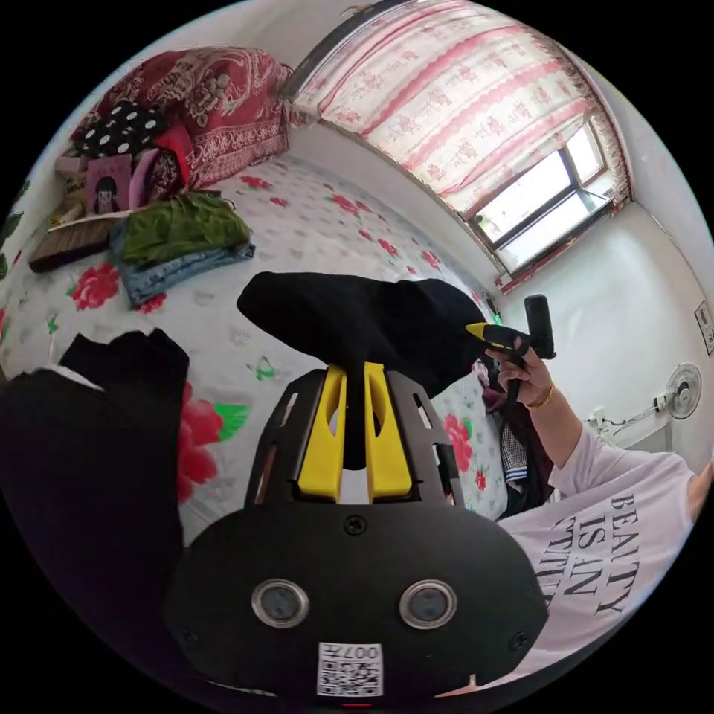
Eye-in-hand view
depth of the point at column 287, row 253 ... 51 cm
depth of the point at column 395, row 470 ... 7 cm
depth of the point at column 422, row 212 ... 130 cm
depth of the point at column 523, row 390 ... 26 cm
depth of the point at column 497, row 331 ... 23 cm
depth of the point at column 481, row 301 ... 181 cm
